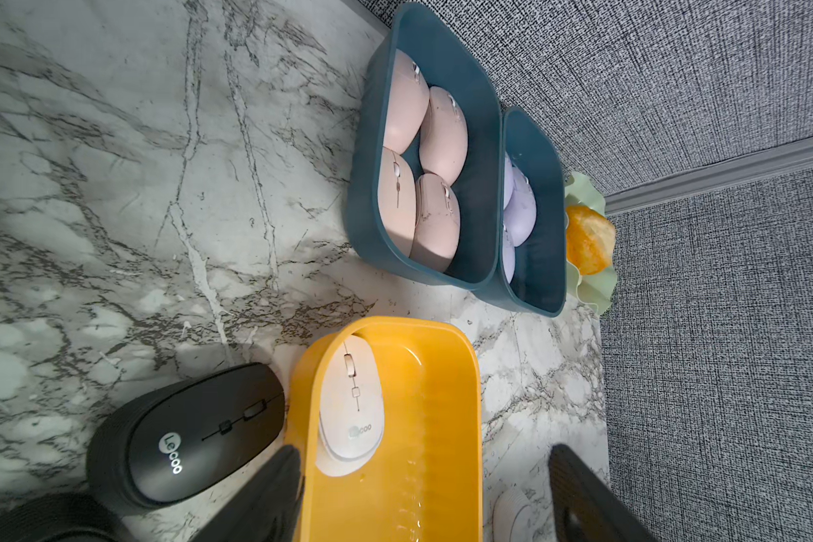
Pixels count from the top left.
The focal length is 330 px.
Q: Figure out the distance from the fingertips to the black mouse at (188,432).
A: 153 mm.
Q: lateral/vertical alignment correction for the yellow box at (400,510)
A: Left: 17 mm; down: 227 mm.
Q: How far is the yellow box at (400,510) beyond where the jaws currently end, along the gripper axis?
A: 114 mm.
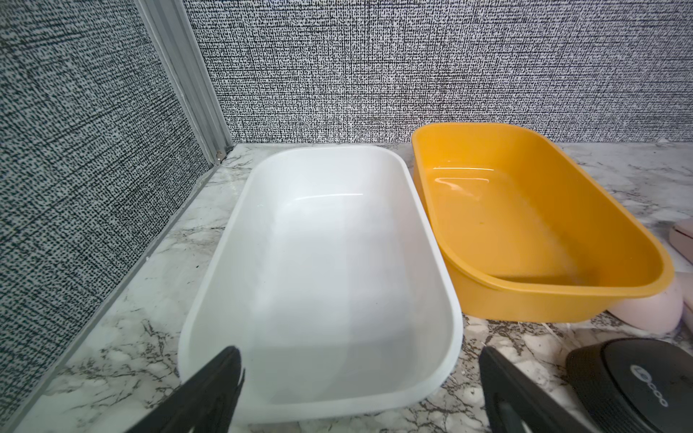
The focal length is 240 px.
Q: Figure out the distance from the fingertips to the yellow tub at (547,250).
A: 249 mm.
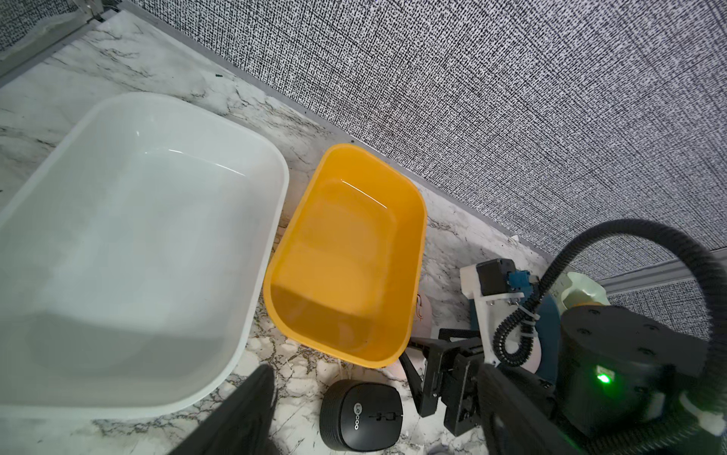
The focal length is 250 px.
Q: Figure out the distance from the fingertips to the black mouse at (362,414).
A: 194 mm.
